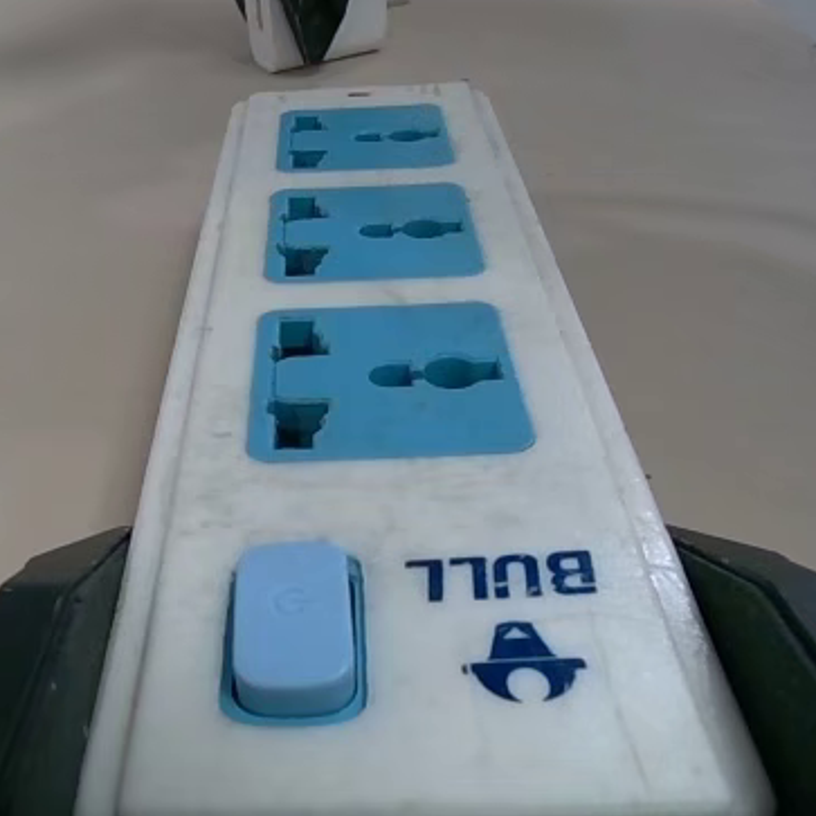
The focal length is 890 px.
A tally swapped the sizes of the two items. Which item, the pale blue switch or the power strip, did it record as the large one?
[A] the power strip
[B] the pale blue switch
B
Would a computed width ratio of the power strip over the pale blue switch above one be a mistake?
[A] yes
[B] no
B
